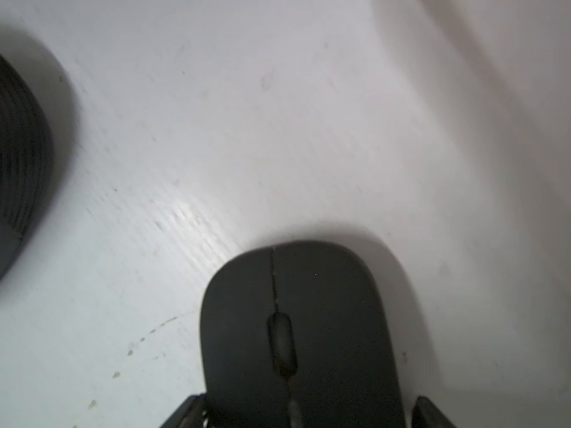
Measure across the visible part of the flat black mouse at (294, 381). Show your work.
Real span ≈ 5.9 cm
Opposite edges: (205, 396), (396, 366)
Span in pixels = √((396 - 205)² + (396 - 366)²) = 193 px
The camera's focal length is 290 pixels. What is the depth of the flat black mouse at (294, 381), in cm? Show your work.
Distance = focal length · real span / span in pixels = 290 · 5.9 / 193 = 8.9 cm
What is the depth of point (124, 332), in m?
0.110
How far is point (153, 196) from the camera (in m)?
0.099
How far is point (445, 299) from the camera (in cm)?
9.0
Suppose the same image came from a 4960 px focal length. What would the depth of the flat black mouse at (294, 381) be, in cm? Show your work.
Distance = focal length · real span / span in pixels = 4960 · 5.9 / 193 = 151.6 cm
